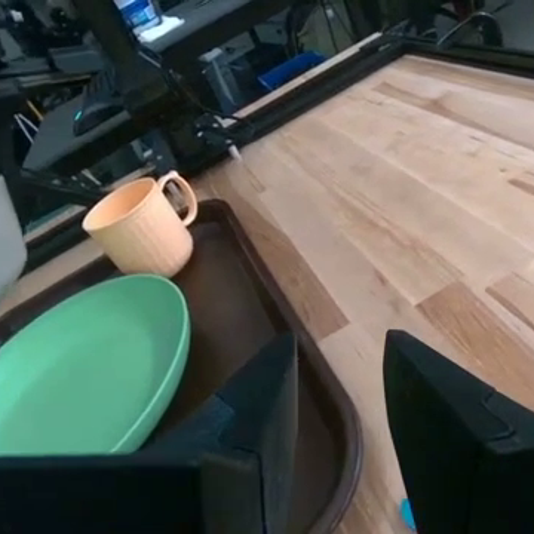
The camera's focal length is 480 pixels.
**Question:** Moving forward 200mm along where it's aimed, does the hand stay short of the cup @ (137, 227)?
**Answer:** Yes

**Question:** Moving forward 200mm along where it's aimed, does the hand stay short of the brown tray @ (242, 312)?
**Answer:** Yes

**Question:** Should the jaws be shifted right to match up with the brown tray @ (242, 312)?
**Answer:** No

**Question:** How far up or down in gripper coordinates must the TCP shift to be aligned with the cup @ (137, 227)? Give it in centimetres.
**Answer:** 7.2 down

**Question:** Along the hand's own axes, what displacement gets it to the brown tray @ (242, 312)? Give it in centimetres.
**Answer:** 5.4 to the left / 13.0 down / 28.8 forward

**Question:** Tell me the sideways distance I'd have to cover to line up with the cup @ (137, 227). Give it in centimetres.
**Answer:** 16.2 to the left

